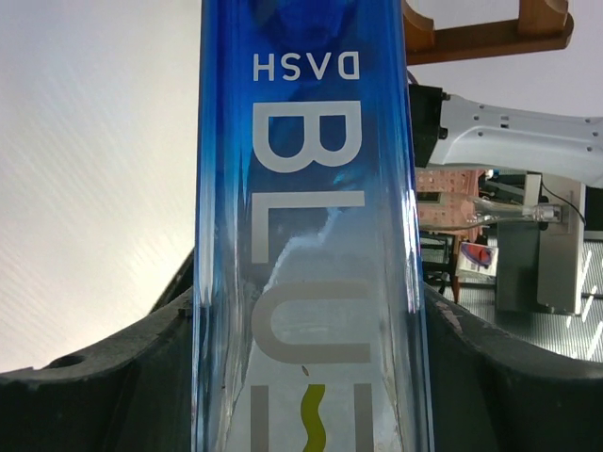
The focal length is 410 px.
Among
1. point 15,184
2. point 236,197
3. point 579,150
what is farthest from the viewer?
point 579,150

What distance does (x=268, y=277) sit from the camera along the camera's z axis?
10.1 cm

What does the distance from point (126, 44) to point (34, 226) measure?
4.85 inches

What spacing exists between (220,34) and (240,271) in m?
0.068

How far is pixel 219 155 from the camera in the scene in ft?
0.357

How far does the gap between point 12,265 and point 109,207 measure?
6.1 centimetres

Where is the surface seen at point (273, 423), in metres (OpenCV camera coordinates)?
(-0.006, 0.045, 0.093)

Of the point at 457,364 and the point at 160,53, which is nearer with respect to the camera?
the point at 457,364

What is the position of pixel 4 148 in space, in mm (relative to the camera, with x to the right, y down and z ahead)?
(-138, -36, 193)

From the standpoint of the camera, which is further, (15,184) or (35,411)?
(15,184)

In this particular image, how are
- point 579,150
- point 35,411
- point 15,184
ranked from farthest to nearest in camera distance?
point 579,150
point 15,184
point 35,411

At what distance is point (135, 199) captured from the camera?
263 mm

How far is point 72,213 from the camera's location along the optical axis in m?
0.224

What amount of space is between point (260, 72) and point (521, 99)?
726 mm

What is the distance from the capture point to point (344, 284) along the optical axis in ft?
0.327

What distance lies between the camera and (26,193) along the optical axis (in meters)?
0.202

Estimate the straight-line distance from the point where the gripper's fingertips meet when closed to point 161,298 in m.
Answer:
0.175

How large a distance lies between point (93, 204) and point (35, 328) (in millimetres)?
71

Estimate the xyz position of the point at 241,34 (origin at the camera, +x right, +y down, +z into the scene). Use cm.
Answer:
(-1.7, -5.4, 11.6)

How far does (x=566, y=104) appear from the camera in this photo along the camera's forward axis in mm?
671

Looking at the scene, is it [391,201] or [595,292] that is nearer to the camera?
[391,201]

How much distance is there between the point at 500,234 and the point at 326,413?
11.846ft

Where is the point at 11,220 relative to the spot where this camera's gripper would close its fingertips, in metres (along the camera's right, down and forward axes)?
(-0.141, -0.022, 0.048)

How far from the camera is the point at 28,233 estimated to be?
0.670 ft

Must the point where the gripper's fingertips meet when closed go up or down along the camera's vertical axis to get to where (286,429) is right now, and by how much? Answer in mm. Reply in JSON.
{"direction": "down", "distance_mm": 27}

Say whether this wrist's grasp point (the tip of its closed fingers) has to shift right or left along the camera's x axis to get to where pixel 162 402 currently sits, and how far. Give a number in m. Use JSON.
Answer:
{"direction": "left", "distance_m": 0.033}

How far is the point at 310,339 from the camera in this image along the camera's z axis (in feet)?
0.318
